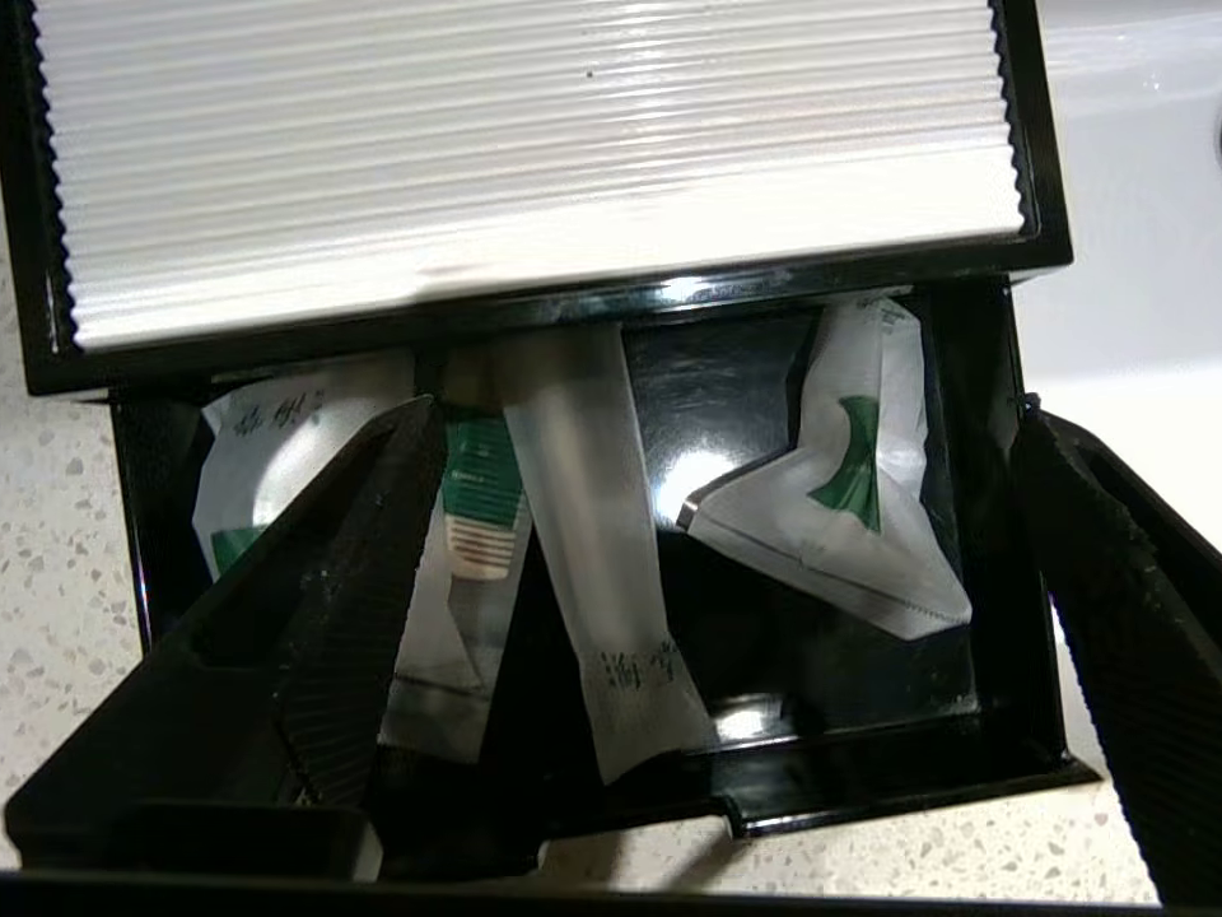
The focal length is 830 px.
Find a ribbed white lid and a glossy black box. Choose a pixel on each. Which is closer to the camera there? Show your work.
Ribbed white lid: at (535, 154), depth ≈ 17.6 cm
Glossy black box: at (999, 536), depth ≈ 20.8 cm
Depths: 17.6 < 20.8
Closer: ribbed white lid
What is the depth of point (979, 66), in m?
0.182
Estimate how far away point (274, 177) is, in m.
0.173
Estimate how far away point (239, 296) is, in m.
0.171
